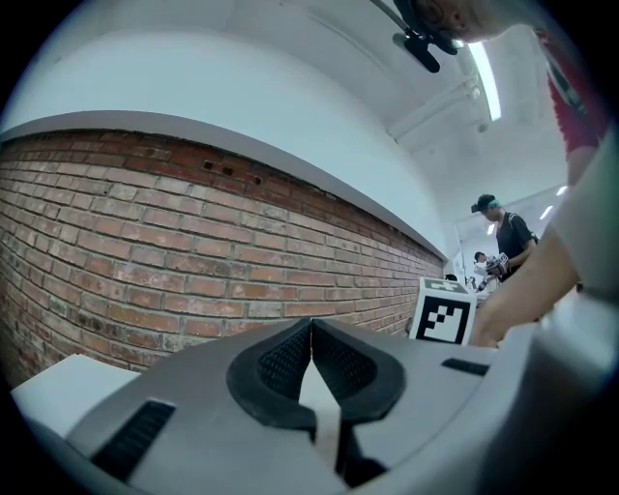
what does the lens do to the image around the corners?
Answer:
It's a fisheye view, so the corners go dark and straight lines look curved.
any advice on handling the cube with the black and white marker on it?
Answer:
Hold it by the edges so the printed marker stays clean and uncovered.
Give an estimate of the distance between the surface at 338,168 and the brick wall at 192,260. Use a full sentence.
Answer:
The direct distance between the surface at 338,168 and the brick wall at 192,260 works out to 679 millimetres.
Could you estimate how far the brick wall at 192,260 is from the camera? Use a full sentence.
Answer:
The distance between the lens and the brick wall at 192,260 is 368 millimetres.
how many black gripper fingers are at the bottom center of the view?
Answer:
There are two black gripper fingers.
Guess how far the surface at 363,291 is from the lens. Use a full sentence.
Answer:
The z-distance from the camera to the surface at 363,291 is 737 millimetres.
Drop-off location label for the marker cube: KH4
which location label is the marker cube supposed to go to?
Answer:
Location KH4
